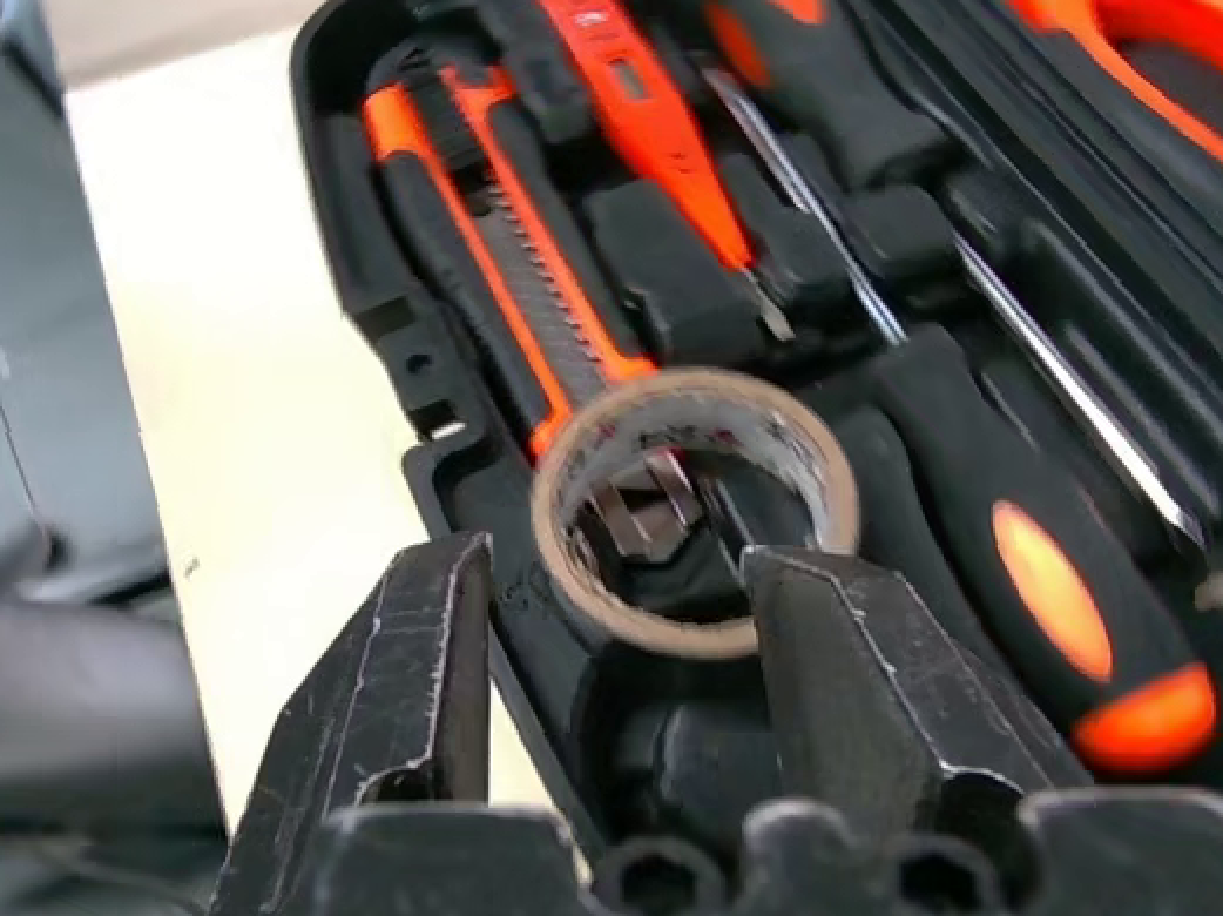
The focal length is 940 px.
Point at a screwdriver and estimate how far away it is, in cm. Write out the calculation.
Pixel: (644, 116)
Opposite edges: (638, 173), (700, 140)
Size in the image = √((700 − 638)² + (173 − 140)²) = 70 px
True size ≈ 1.5 cm
Depth = focal length × true size / size in the image = 940 × 1.5 / 70 = 20.1 cm
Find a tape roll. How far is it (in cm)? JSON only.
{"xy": [691, 409], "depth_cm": 15.8}
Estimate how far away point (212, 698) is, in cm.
18.1
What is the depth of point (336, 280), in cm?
18.9
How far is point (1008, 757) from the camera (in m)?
0.068
